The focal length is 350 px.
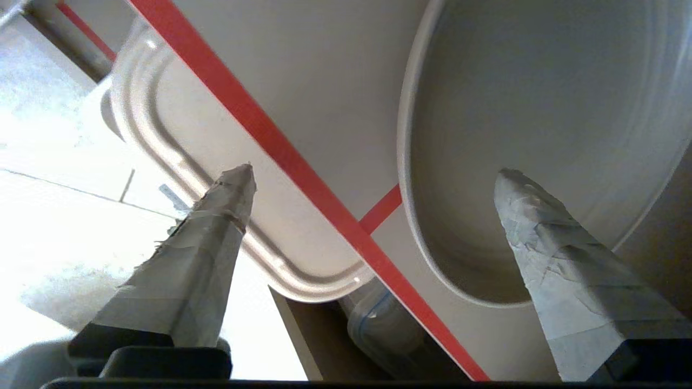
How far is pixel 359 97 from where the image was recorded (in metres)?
0.142

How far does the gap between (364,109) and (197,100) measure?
0.124 metres

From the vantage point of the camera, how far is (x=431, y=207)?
0.168 metres

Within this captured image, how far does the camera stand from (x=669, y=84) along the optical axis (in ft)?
0.626

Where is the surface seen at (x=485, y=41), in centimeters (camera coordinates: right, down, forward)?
(6.1, -6.9, 15.5)

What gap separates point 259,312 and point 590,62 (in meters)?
0.711

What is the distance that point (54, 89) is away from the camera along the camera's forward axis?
0.479 metres

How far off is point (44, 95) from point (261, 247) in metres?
0.459

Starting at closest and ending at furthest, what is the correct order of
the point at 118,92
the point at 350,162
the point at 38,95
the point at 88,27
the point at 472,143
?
the point at 350,162 < the point at 472,143 < the point at 118,92 < the point at 88,27 < the point at 38,95

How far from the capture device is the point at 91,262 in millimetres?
573

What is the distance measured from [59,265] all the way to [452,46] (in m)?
0.672

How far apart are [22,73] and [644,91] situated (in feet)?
2.173

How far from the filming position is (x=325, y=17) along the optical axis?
4.95 inches

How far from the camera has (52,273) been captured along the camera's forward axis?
554 mm

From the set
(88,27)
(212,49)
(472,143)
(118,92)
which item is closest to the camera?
(212,49)

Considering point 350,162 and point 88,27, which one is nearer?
point 350,162

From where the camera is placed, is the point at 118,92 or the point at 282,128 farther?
the point at 118,92

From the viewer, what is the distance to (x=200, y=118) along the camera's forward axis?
0.717 ft

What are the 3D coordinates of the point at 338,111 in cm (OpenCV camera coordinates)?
(-0.4, -3.4, 14.0)

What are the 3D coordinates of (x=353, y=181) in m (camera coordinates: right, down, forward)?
(0.002, -0.007, 0.154)

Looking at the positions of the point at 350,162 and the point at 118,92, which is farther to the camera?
the point at 118,92

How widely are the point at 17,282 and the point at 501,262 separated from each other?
697mm

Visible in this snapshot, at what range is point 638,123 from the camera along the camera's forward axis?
0.202 meters
